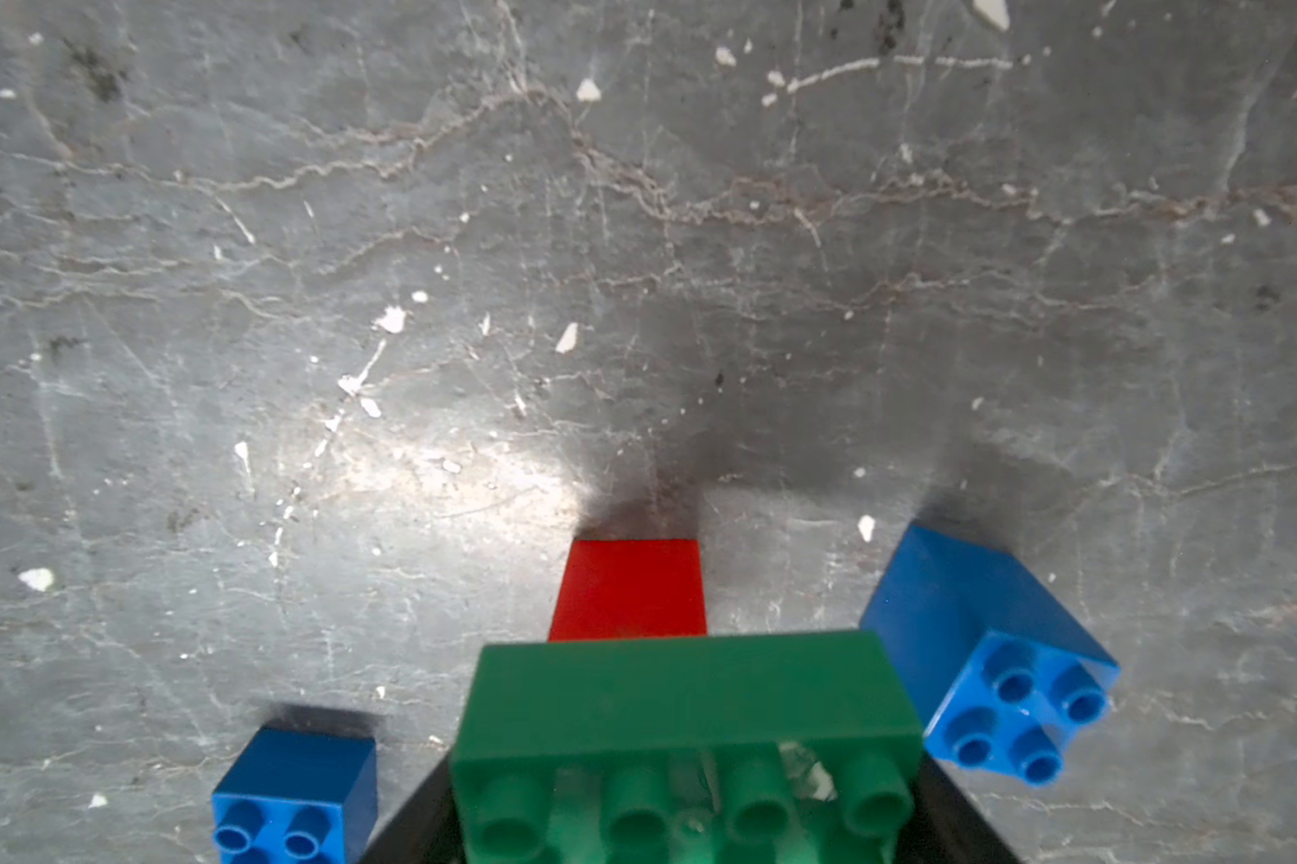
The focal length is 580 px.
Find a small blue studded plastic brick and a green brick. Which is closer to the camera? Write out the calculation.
Small blue studded plastic brick: at (1003, 669), depth ≈ 11.3 cm
Green brick: at (646, 759), depth ≈ 7.2 cm
Compare the depths: 7.2 < 11.3
Answer: green brick
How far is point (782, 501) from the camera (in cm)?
14.4
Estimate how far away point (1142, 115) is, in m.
0.117
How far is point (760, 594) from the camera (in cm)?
15.4
